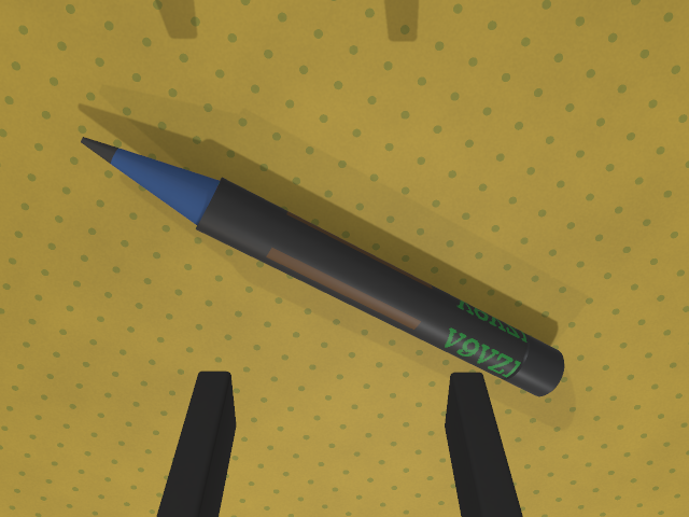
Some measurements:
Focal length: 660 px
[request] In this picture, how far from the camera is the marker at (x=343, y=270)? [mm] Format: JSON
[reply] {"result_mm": 176}
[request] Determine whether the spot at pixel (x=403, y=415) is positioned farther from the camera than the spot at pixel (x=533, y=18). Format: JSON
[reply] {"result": true}
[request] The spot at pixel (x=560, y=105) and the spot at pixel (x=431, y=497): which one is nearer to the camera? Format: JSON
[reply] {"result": "spot at pixel (x=560, y=105)"}
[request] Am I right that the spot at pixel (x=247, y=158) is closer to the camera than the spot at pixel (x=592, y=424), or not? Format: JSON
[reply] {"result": true}
